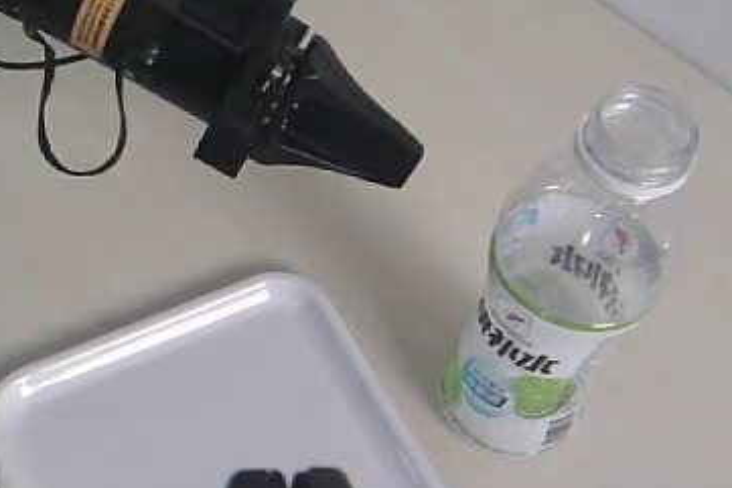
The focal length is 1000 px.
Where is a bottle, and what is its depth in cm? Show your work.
Location: (587, 229)
Endpoints: (493, 238), (653, 301)
Size in the image = √((653 - 493)² + (301 - 238)²) = 172 px
Actual size ≈ 6.6 cm
Distance = focal length × actual size / size in the image = 1000 × 6.6 / 172 = 38.4 cm
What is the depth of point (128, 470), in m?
0.52
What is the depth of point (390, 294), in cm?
58.3
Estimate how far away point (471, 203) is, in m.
0.62
